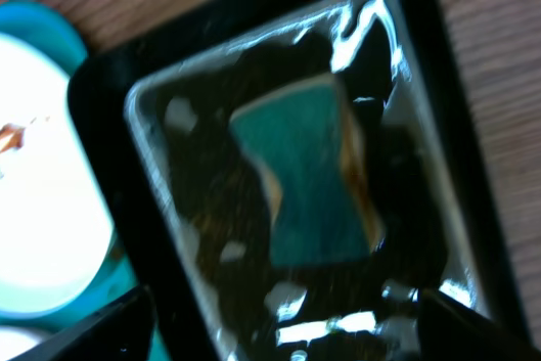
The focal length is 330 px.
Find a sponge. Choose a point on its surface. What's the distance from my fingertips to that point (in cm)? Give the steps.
Where the fingertips would meet: at (283, 304), depth ≈ 9.5 cm
Sponge: at (308, 175), depth ≈ 17.0 cm
Ahead = object depth − fingertip depth = 17.0 − 9.5 = 7.5 cm
Right of the fingertips ≈ 1.2 cm
Down from the fingertips ≈ -3.9 cm
Distance = √(ahead² + right² + down²) = √(7.5² + 1.2² + (-3.9)²) = 8.5 cm
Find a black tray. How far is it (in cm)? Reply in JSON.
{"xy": [98, 113], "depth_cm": 18.9}
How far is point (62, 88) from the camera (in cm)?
20.4
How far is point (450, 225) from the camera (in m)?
0.18
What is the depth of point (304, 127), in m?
0.17
